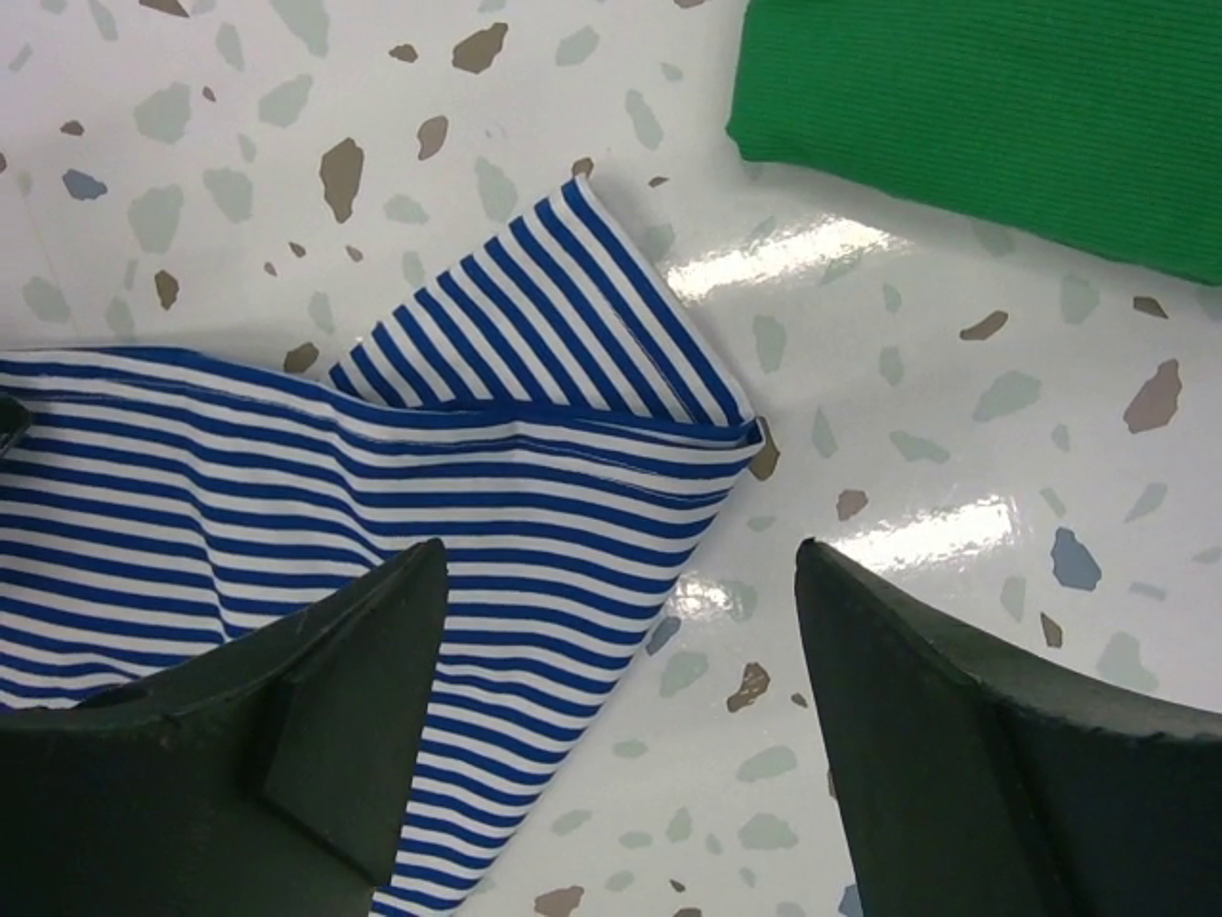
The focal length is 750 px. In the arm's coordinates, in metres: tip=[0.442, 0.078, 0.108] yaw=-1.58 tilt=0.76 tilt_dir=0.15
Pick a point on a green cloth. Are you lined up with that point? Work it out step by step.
Green cloth: at (1058, 119)
Going straight down, the gripper lands at: (661, 495)
Offset right in the image ≈ 0.096 m
Offset up in the image ≈ 0.097 m
Image right, in the arm's axes = (cos(yaw), sin(yaw)) = (cos(-1.58), sin(-1.58)) = (-0.009, -1.000)
Image up, in the arm's axes = (-sin(yaw), cos(yaw)) = (1.000, -0.009)
Move = offset right × image right + offset up × image up = 0.096 × (-0.009, -1.000) + 0.097 × (1.000, -0.009) = (0.096, -0.097) m
New position = tip + move = (0.442, 0.078) + (0.096, -0.097) = (0.538, -0.019) m
Distance to move = √(0.096² + (-0.097)²) = 0.136 m
Lined up (within 0.02 m)? 0.136 ≥ 0.02, so no
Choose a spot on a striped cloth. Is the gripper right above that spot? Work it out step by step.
Striped cloth: at (537, 415)
Going straight down, the gripper lands at: (661, 495)
Offset right in the image ≈ -0.040 m
Offset up in the image ≈ 0.025 m
Image right, in the arm's axes = (cos(yaw), sin(yaw)) = (cos(-1.58), sin(-1.58)) = (-0.009, -1.000)
Image up, in the arm's axes = (-sin(yaw), cos(yaw)) = (1.000, -0.009)
Move = offset right × image right + offset up × image up = -0.040 × (-0.009, -1.000) + 0.025 × (1.000, -0.009) = (0.025, 0.040) m
New position = tip + move = (0.442, 0.078) + (0.025, 0.040) = (0.467, 0.118) m
Distance to move = √(0.025² + 0.040²) = 0.047 m
Lined up (within 0.02 m)? 0.047 ≥ 0.02, so no
